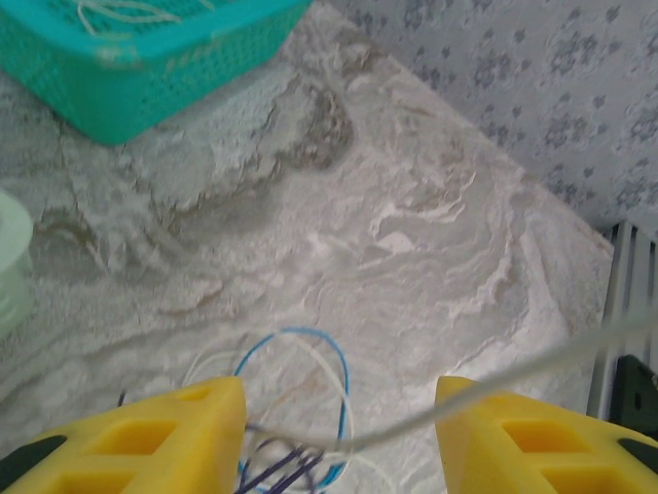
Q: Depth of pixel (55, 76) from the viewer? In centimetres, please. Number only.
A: 21.0
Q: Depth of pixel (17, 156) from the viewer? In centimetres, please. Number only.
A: 23.6
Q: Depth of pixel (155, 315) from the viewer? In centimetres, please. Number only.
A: 22.3
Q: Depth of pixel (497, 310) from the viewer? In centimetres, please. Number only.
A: 33.1
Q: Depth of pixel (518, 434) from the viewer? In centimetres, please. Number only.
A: 7.1
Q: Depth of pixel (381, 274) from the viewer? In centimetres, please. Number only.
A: 30.2
